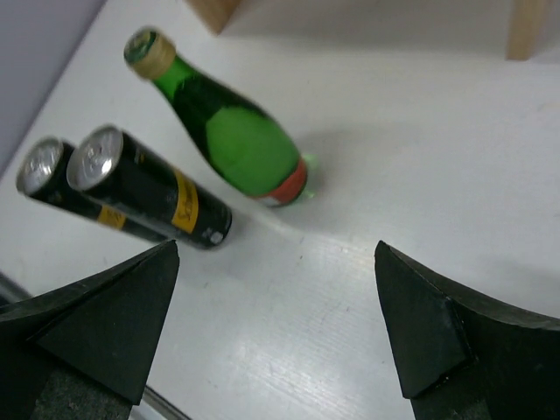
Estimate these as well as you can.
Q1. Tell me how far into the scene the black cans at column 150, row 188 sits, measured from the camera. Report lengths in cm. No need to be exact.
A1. 26

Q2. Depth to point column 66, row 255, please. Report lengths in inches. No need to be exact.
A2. 18

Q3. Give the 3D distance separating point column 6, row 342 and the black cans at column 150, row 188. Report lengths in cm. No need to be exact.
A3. 21

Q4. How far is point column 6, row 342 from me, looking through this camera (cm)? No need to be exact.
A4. 6

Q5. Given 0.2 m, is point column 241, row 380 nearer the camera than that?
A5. no

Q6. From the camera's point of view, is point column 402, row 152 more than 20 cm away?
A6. yes

